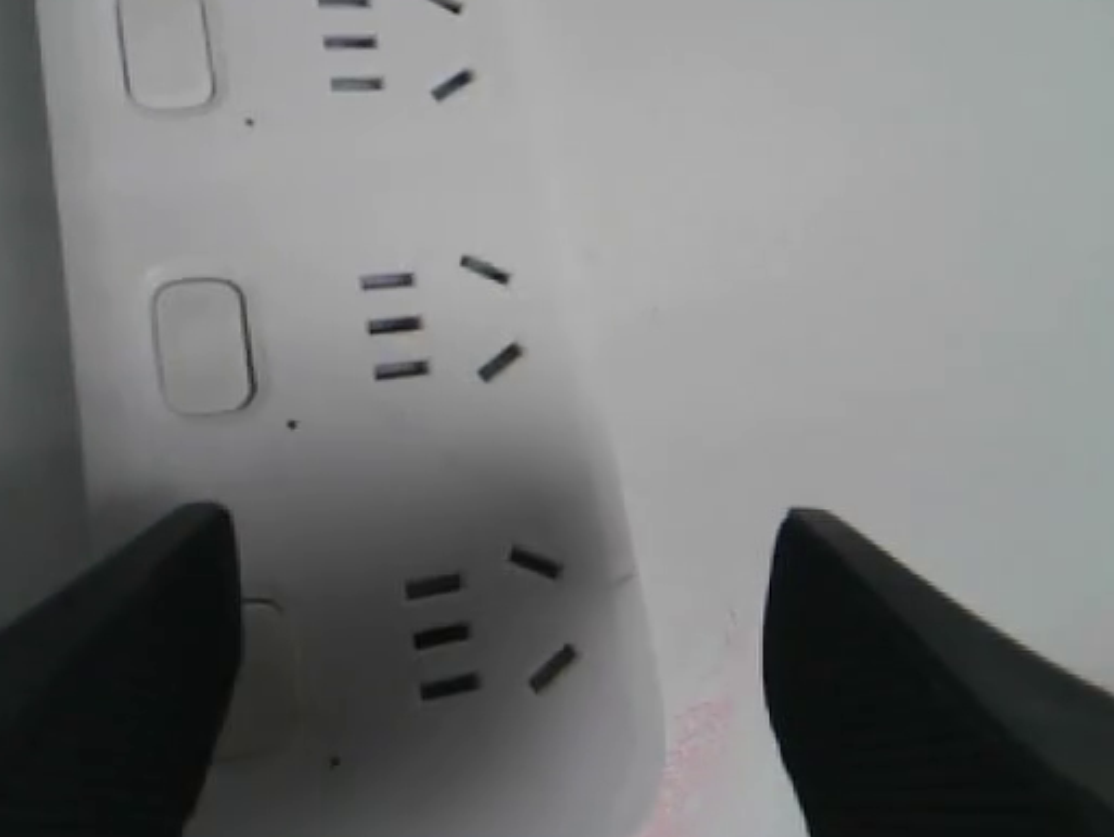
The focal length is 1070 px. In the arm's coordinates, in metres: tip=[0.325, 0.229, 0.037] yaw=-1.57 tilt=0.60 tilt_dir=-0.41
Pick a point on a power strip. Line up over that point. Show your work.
Power strip: pixel (313, 265)
Where the gripper would land: (460, 623)
Gap right in the picture ≈ -0.021 m
Gap up in the picture ≈ 0.047 m
Picture right, in the arm's axes = (cos(yaw), sin(yaw)) = (cos(-1.57), sin(-1.57)) = (0.001, -1.000)
Picture up, in the arm's axes = (-sin(yaw), cos(yaw)) = (1.000, 0.001)
Move = gap right · picture right + gap up · picture up = -0.021 · (0.001, -1.000) + 0.047 · (1.000, 0.001) = (0.047, 0.021) m
Goal = tip + move = (0.325, 0.229) + (0.047, 0.021) = (0.372, 0.250) m
Length of the move = √(0.047² + 0.021²) = 0.051 m
Lined up before the move (within 0.02 m)? 0.051 ≥ 0.02, so no
